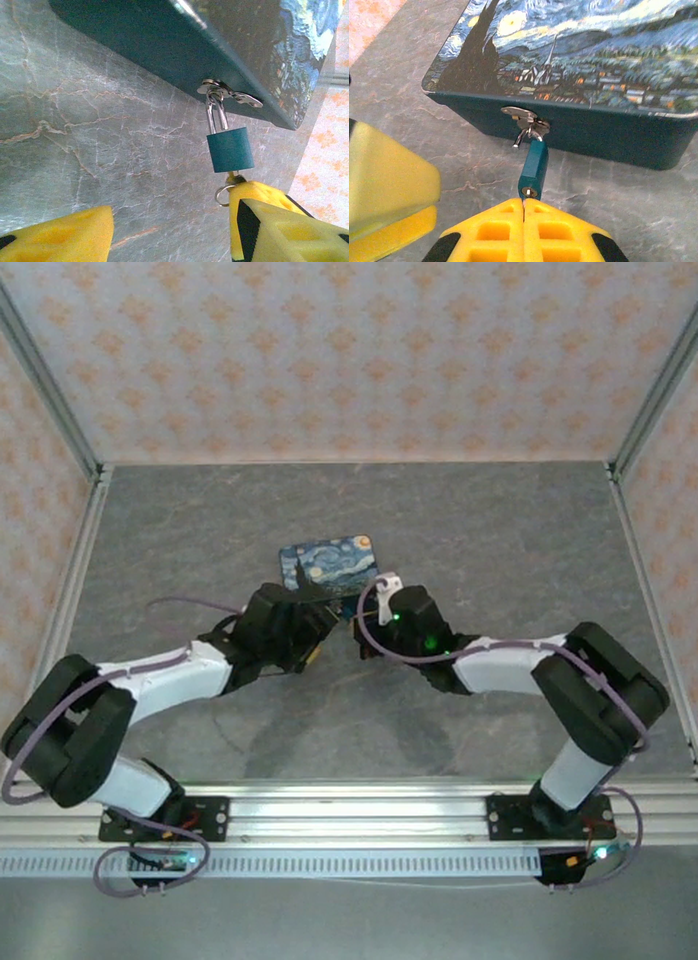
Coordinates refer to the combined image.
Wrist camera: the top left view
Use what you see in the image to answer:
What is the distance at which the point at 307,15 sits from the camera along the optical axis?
0.113 m

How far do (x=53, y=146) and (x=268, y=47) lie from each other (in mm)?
113

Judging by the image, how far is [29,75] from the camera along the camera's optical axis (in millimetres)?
94

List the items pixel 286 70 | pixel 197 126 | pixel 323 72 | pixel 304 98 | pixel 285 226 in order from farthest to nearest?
pixel 323 72, pixel 197 126, pixel 304 98, pixel 286 70, pixel 285 226

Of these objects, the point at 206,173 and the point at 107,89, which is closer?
the point at 107,89

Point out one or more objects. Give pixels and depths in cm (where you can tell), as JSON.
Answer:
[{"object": "key", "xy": [234, 177], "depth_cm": 13.1}, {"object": "silvery shackle", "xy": [216, 114]}]

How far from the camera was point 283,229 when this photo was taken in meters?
0.070

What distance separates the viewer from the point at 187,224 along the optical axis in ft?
0.758

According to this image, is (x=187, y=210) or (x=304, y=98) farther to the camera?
(x=187, y=210)

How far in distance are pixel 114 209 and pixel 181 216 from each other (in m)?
0.090

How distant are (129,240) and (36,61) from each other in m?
0.142

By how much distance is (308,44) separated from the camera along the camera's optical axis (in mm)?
128

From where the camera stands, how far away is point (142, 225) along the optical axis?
176 millimetres

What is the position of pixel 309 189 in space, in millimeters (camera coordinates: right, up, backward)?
(407, -172, -629)

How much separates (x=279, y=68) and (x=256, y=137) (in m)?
0.222

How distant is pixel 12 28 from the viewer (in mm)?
86

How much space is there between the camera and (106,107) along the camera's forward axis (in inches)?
4.93

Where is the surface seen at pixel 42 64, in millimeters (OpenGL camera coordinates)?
(-59, 30, -96)
